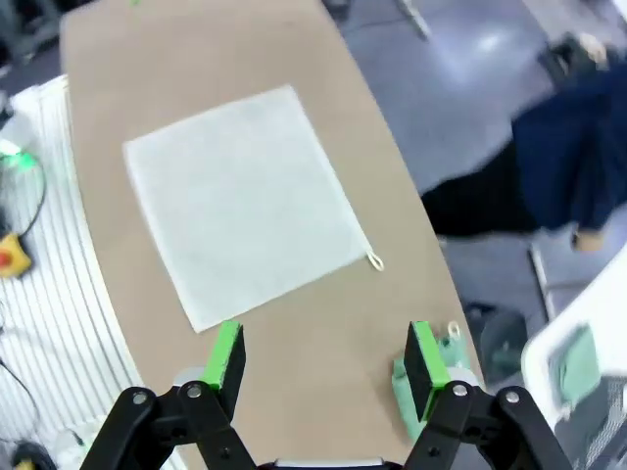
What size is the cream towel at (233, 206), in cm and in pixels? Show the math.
Physical size ≈ 34.1 cm
Edges: (154, 241), (331, 165)
Apparent size = sqrt((331 - 154)^2 + (241 - 165)^2) = 193 px
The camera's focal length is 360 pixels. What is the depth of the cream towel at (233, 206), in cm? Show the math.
Depth = focal length * physical size / apparent size = 360 * 34.1 / 193 = 63.6 cm
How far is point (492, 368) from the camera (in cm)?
118.7
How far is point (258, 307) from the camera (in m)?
0.575
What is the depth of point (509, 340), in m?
1.220
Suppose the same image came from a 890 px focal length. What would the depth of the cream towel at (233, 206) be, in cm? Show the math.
Depth = focal length * physical size / apparent size = 890 * 34.1 / 193 = 157.2 cm
